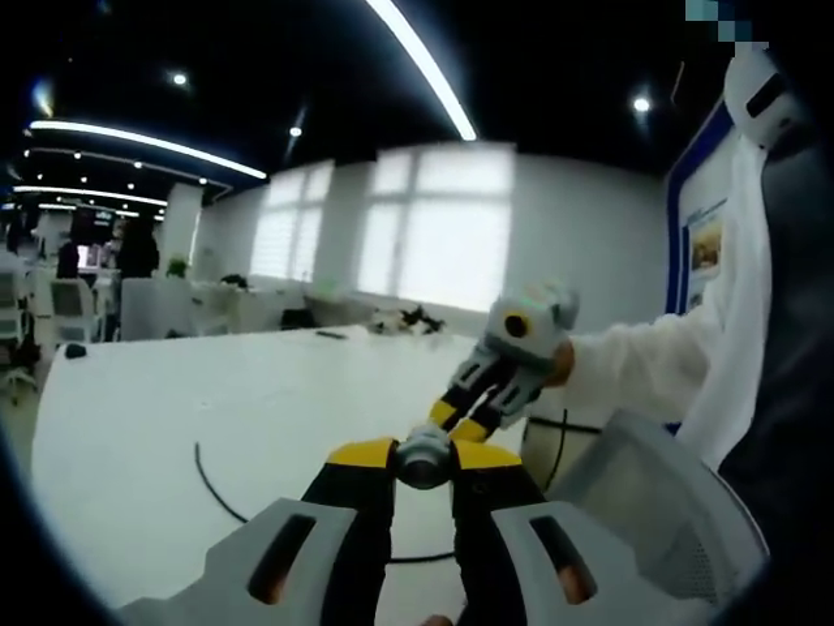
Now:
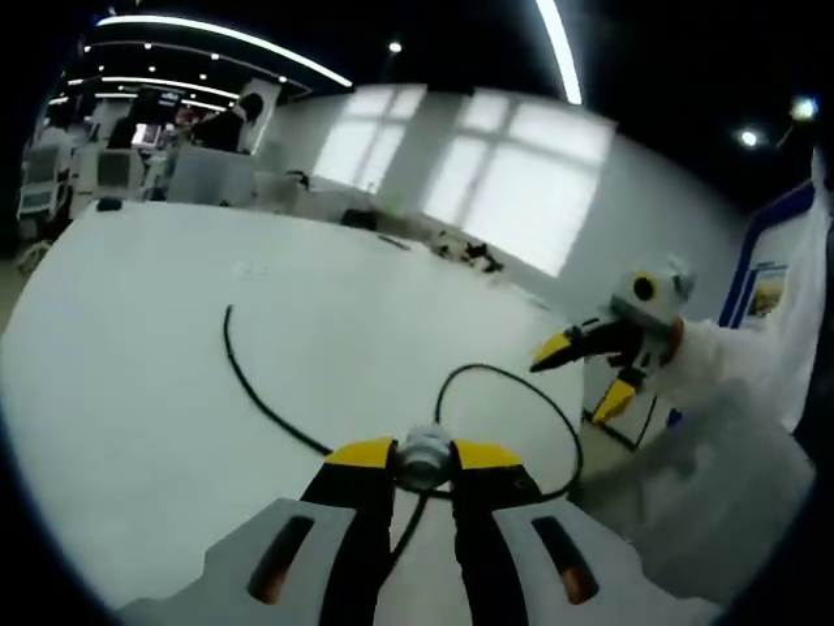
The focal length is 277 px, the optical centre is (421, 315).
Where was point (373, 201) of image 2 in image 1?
[309, 290]
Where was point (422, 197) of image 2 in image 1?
[353, 274]
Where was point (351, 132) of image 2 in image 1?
[274, 224]
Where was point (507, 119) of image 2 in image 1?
[413, 174]
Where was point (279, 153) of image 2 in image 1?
[214, 258]
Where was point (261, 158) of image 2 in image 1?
[198, 266]
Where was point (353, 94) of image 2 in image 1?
[269, 184]
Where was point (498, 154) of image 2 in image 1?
[413, 211]
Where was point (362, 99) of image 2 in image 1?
[278, 188]
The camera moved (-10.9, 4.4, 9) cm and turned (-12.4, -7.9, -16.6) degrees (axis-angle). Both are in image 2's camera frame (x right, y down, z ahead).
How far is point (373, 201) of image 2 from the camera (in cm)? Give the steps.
Match in image 1: (309, 290)
Lens distortion: too large to triangulate
Depth ≈ 308.5 cm
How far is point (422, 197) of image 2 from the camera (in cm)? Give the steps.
Match in image 1: (353, 274)
Lens distortion: small
Without the rotation = (353, 274) rotated by (12.4, 7.9, 16.6) degrees = (413, 199)
Disparity in x = 413 − 422 = -9 px, too small to triangulate
Depth ≈ 276.0 cm
